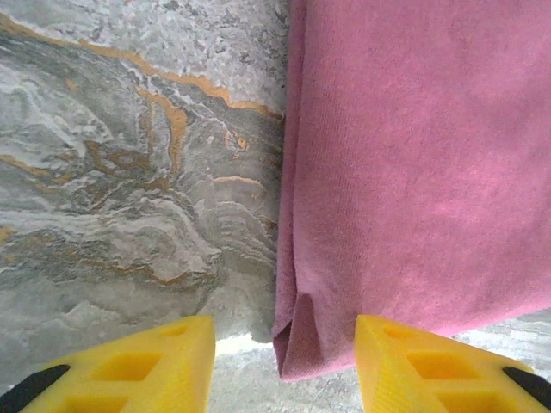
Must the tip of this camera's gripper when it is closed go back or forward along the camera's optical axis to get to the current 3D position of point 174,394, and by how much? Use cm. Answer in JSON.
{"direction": "back", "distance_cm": 3.0}

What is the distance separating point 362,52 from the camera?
3.84 inches

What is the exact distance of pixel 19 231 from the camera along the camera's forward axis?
7.8 centimetres

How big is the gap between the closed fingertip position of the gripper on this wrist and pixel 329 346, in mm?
22

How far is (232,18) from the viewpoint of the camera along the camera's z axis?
0.297 ft

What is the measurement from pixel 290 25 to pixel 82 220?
0.253ft

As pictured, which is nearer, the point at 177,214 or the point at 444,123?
the point at 177,214

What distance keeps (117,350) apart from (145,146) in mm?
48

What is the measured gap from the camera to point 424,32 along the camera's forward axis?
0.10m

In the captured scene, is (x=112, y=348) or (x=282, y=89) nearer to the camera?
(x=112, y=348)

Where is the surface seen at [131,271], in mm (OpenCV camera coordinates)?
(-39, 17, 89)

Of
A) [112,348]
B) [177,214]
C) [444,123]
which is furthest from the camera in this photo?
[444,123]

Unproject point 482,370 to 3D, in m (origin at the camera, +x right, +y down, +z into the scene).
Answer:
(0.038, 0.030, 0.062)

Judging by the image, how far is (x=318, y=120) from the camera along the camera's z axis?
95mm

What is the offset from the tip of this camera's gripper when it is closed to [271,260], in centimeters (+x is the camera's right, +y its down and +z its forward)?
(-0.4, -1.8, 1.2)

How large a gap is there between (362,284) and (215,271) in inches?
1.86

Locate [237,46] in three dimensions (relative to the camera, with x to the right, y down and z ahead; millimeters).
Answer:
(-12, -44, 92)

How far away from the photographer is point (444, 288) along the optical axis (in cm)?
12.6

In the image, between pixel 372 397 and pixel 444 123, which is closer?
pixel 372 397

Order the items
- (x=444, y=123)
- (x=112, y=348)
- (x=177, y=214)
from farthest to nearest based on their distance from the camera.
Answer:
1. (x=444, y=123)
2. (x=177, y=214)
3. (x=112, y=348)

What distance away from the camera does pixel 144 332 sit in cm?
7.8

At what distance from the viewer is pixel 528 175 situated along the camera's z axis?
0.13 meters

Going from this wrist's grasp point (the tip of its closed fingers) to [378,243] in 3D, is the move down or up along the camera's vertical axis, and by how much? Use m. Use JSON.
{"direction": "up", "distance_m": 0.023}

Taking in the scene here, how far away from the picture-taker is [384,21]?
3.87 inches

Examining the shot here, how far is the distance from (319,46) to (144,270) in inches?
3.05

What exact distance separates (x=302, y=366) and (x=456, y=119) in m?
0.10

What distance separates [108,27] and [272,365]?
0.350 ft
